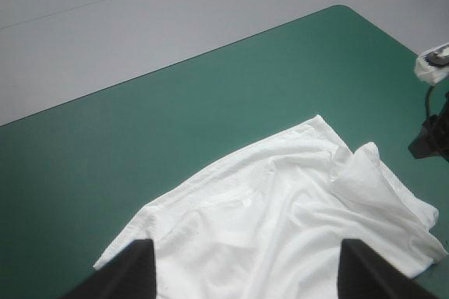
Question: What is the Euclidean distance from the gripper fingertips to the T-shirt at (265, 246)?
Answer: 435 millimeters

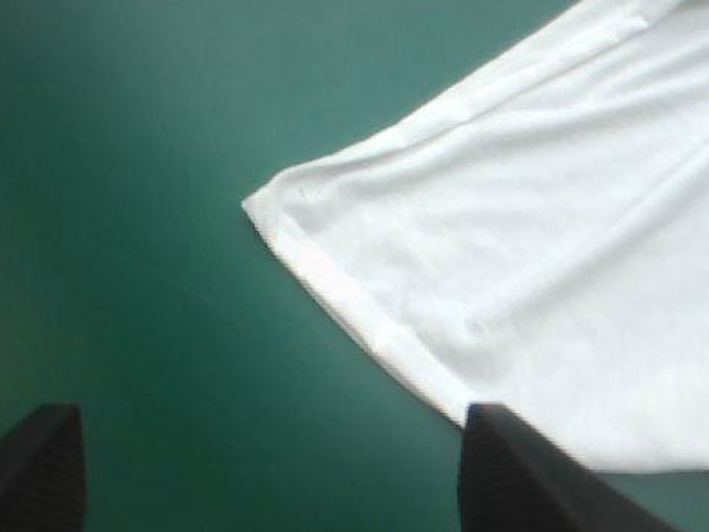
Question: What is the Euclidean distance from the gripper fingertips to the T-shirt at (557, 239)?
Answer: 308 millimeters

